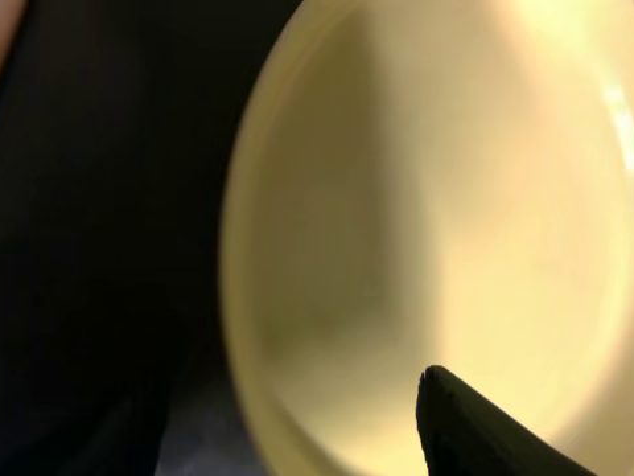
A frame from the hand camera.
camera-to-point [229, 156] distance - 4.0 inches.
camera-to-point [153, 74] distance - 3.7 inches.
camera-to-point [205, 315] distance - 4.0 inches.
camera-to-point [241, 146] distance - 4.1 inches.
camera-to-point [498, 258] distance - 5.8 inches.
camera-to-point [480, 344] distance - 5.7 inches.
